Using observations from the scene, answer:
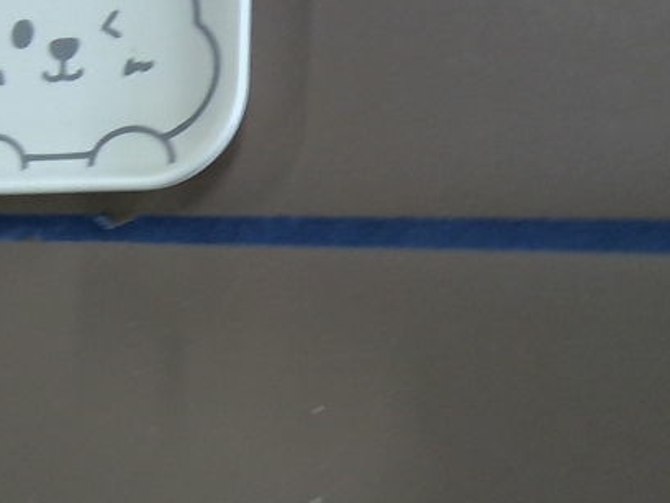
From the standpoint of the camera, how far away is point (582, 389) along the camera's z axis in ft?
0.733

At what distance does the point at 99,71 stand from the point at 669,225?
0.627ft

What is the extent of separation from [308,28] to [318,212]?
6.2 cm

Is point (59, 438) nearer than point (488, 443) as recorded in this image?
No

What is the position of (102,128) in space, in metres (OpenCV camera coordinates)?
(-0.081, -0.043, 0.260)

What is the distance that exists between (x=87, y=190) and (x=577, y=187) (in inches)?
6.24

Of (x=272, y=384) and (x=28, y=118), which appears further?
(x=28, y=118)

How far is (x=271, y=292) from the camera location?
0.802ft

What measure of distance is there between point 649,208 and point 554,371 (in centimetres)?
5.4

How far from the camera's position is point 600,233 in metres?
0.227

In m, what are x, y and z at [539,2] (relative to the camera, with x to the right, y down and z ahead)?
(0.062, -0.076, 0.237)

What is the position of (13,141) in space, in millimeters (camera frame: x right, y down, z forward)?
(-116, -40, 266)

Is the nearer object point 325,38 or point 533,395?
point 533,395

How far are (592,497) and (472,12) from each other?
149mm

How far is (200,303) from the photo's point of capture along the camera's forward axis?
249 millimetres

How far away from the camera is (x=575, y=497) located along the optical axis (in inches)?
8.70

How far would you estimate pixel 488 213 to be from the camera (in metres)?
0.234

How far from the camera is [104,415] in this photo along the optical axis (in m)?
0.252

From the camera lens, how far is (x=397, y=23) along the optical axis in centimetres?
24.5

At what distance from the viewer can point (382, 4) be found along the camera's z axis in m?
0.247

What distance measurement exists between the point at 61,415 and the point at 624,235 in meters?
0.190
